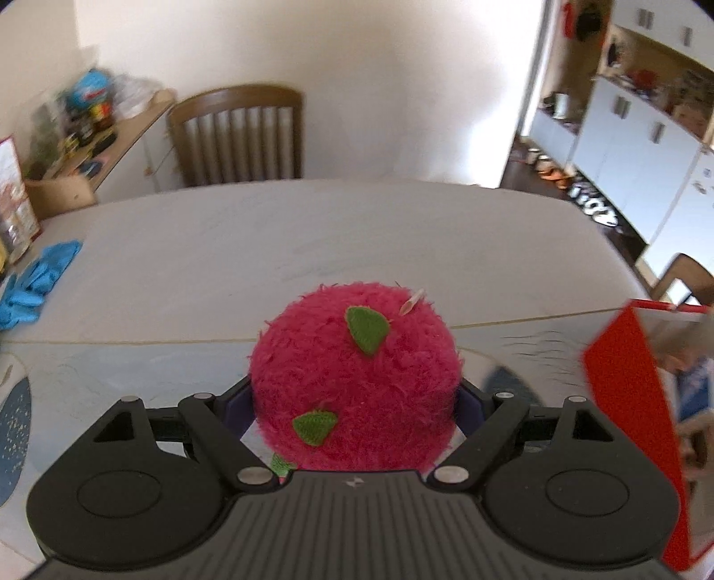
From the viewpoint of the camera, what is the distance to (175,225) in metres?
0.460

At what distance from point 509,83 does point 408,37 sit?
1.429ft

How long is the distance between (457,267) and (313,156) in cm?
93.9

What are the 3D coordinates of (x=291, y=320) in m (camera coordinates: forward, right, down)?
(0.121, -0.023, 0.008)

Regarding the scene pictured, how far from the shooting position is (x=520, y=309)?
15.12 inches

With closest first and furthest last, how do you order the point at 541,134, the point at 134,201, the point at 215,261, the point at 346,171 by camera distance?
1. the point at 215,261
2. the point at 134,201
3. the point at 346,171
4. the point at 541,134

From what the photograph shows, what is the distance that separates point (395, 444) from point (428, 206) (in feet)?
1.498

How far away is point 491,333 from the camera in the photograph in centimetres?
36.1

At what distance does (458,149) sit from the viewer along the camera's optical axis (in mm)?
1213

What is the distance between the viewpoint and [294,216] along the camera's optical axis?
18.69 inches

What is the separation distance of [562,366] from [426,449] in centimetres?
31.1

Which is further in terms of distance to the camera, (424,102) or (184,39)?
(424,102)

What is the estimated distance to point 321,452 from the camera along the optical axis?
0.351 feet

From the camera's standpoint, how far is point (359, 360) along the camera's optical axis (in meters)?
0.109

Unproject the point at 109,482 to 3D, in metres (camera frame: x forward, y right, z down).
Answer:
(0.046, -0.050, 0.037)

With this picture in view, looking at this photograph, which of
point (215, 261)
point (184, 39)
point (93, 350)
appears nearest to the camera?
point (93, 350)

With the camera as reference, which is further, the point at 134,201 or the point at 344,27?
the point at 344,27

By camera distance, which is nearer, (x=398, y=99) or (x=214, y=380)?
(x=214, y=380)

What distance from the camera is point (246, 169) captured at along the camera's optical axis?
1.093m

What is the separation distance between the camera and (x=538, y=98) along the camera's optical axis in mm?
2272

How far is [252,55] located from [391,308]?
1120 mm

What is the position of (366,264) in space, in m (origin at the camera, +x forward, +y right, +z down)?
(0.419, 0.016, -0.042)

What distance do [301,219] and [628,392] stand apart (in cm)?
46.5
